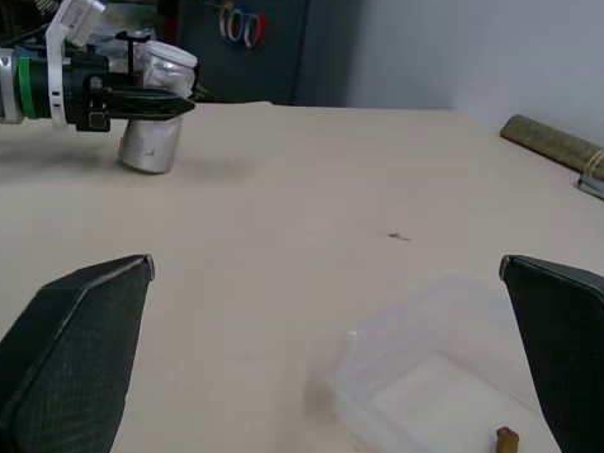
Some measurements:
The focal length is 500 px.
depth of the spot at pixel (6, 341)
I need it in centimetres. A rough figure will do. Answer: 6 cm, roughly.
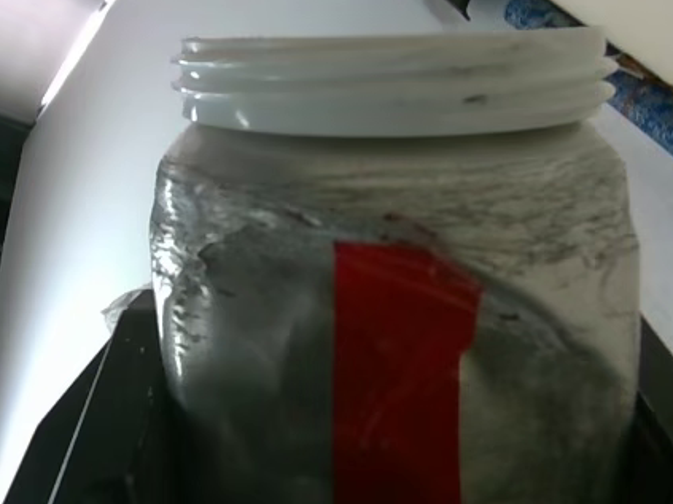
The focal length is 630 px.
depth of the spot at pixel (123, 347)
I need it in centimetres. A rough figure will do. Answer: 7 cm, roughly.
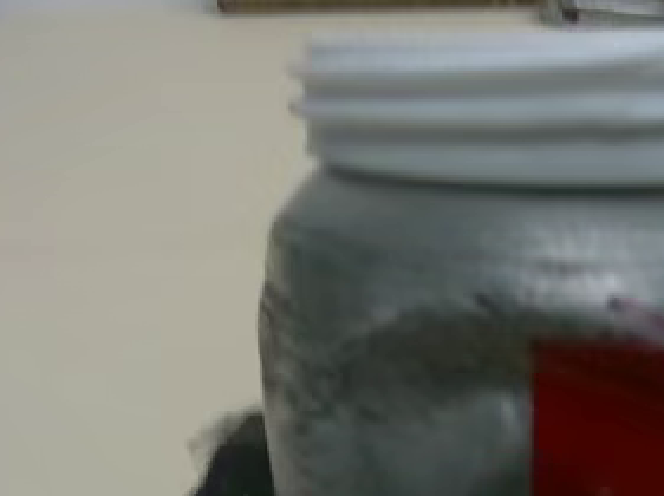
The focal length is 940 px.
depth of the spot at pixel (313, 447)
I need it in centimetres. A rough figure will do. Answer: 6 cm, roughly.
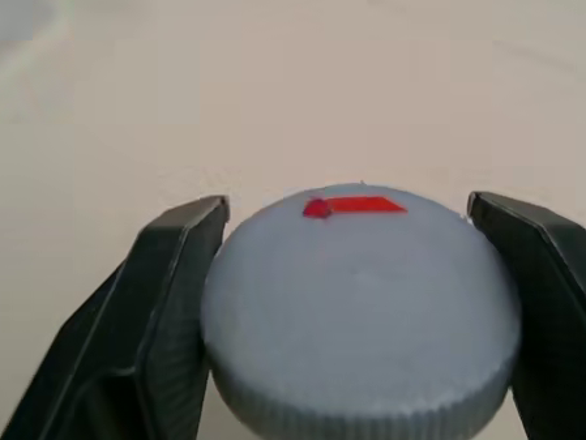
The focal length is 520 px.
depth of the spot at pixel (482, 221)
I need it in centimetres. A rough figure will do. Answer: 9 cm, roughly.
